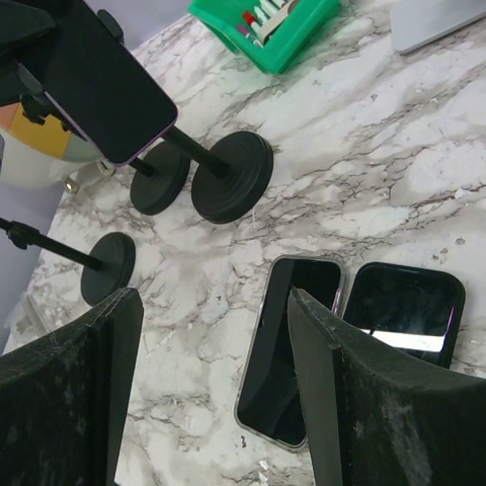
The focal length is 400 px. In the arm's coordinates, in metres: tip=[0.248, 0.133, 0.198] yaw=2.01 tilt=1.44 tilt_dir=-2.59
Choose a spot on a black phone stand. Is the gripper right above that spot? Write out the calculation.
Black phone stand: at (230, 181)
Going straight down, the gripper lands at: (396, 376)
Gap right in the picture ≈ -0.125 m
Gap up in the picture ≈ 0.222 m
Picture right, in the arm's axes = (cos(yaw), sin(yaw)) = (cos(2.01), sin(2.01)) = (-0.425, 0.905)
Picture up, in the arm's axes = (-sin(yaw), cos(yaw)) = (-0.905, -0.425)
Move = gap right × picture right + gap up × picture up = -0.125 × (-0.425, 0.905) + 0.222 × (-0.905, -0.425) = (-0.148, -0.207) m
Target = tip + move = (0.248, 0.133) + (-0.148, -0.207) = (0.100, -0.074) m
Length of the move = √((-0.148)² + (-0.207)²) = 0.254 m
Lined up (within 0.02 m)? 0.254 ≥ 0.02, so no
